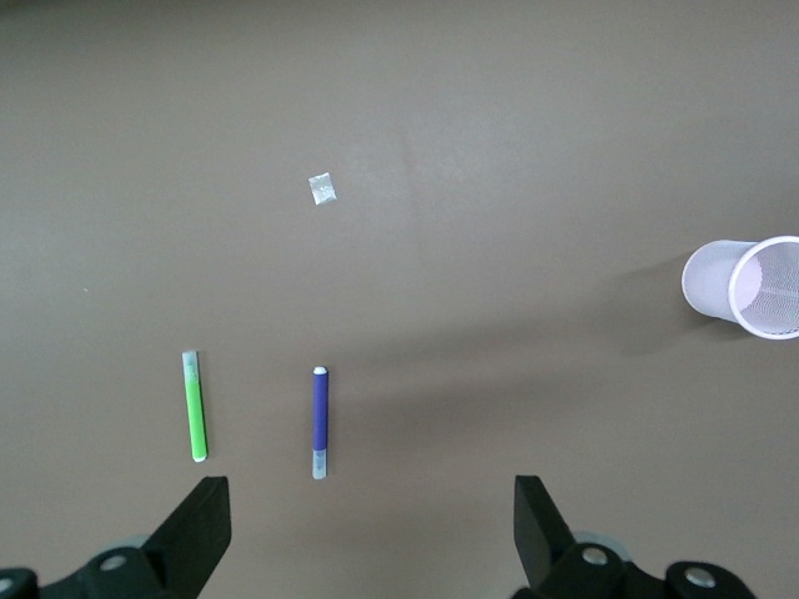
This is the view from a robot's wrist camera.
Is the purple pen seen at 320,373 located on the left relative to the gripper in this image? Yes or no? Yes
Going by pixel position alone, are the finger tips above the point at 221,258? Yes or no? No.
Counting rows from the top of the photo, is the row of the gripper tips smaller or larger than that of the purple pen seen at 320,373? The row number is larger for the gripper tips.
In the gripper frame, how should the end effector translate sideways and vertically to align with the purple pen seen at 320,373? Move the gripper 8.4 cm to the left and 4.8 cm down.
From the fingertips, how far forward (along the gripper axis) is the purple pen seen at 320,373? The purple pen seen at 320,373 is 37.6 cm ahead.
